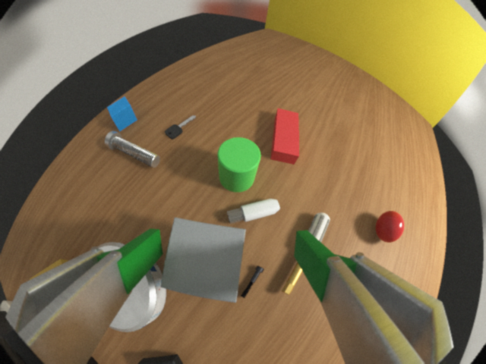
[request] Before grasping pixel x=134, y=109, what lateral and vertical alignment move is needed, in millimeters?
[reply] 168 millimetres to the left, 154 millimetres up
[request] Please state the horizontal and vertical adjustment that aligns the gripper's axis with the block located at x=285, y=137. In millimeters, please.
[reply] 66 millimetres to the right, 92 millimetres up
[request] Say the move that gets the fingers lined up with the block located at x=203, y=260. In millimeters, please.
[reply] 15 millimetres to the left, 7 millimetres down
